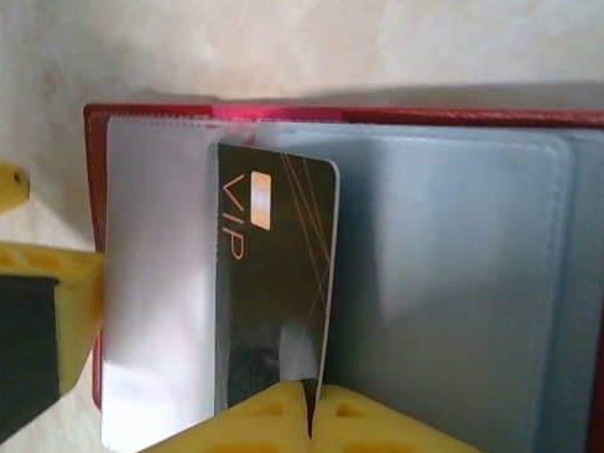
**Question:** Estimate the real-world distance between the surface at 368,176 and the black VIP card seen at 272,259.
**Answer:** Best guess: 2.6cm.

**Question:** Depth estimate for the black VIP card seen at 272,259, please.
**Answer:** 9.6cm, roughly.

**Question:** Out of the surface at 411,26 and the surface at 82,34, which is closer in?
**Answer:** Going with the surface at 411,26.

**Question:** Looking at this photo, is the surface at 368,176 or the surface at 176,306 farther from where the picture was taken?
**Answer:** That's the surface at 176,306.

**Question:** For this image, determine the depth of the surface at 126,198.
**Answer:** Around 13.0cm.

**Question:** Give me the direct distance from the surface at 176,306 to the surface at 411,26.
**Answer:** 8.3cm

**Question:** the depth at the surface at 426,357?
**Answer:** Its depth is about 8.2cm.

**Question:** What's the camera depth reading for the surface at 600,246?
**Answer:** I'd estimate 6.5cm.

